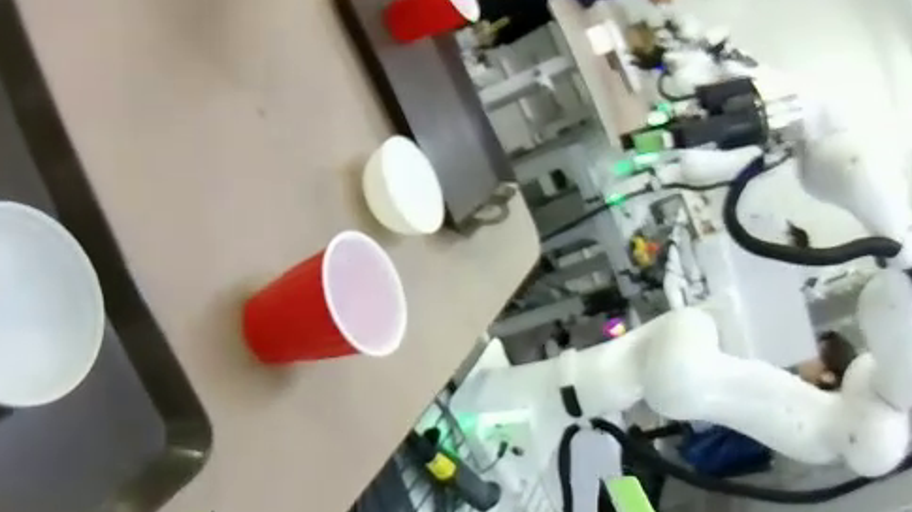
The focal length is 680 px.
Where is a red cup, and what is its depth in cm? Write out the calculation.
Position in the image: (298, 322)
Endpoints: (247, 301), (401, 292)
Size in the image = sqrt((401 - 247)**2 + (301 - 292)**2) = 154 px
True size ~ 12.5 cm
Distance = focal length * true size / size in the image = 680 * 12.5 / 154 = 55.2 cm
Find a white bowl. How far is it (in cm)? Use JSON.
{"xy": [10, 300], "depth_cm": 35.8}
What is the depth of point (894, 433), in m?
0.708
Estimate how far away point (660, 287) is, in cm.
253.1
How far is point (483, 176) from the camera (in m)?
1.064
